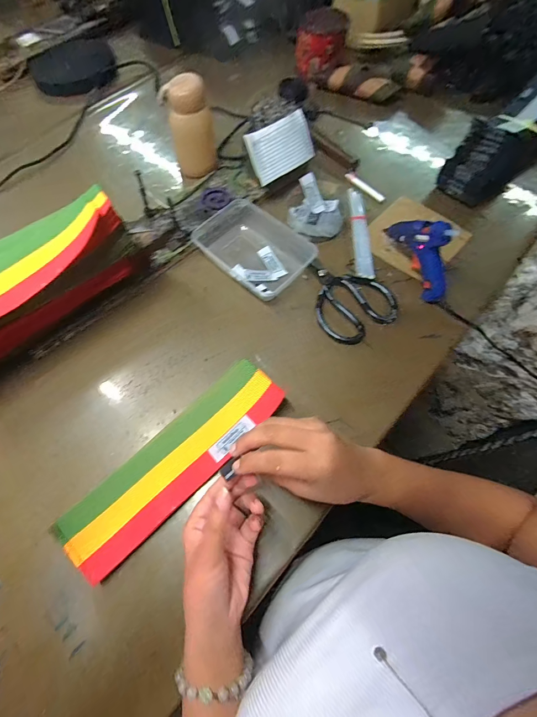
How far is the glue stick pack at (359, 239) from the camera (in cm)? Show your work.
Edge pixels: (352, 188), (366, 278)
Actual span ≈ 14.5 cm
Span in pixels = sqrt((366 - 352)^2 + (278 - 188)^2) = 91 px
Focal length ≈ 320 px
Depth = focal length * actual span / span in pixels = 320 * 14.5 / 91 = 51.0 cm
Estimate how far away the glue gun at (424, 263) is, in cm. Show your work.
Edge pixels: (428, 220), (428, 303)
Actual span ≈ 11.7 cm
Span in pixels = 303 - 220 = 83 px
Depth = focal length * actual span / span in pixels = 320 * 11.7 / 83 = 45.1 cm
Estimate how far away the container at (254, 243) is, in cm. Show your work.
Edge pixels: (212, 215), (295, 279)
Actual span ≈ 16.4 cm
Span in pixels = sqrt((295 - 212)^2 + (279 - 215)^2) = 105 px
Depth = focal length * actual span / span in pixels = 320 * 16.4 / 105 = 50.0 cm
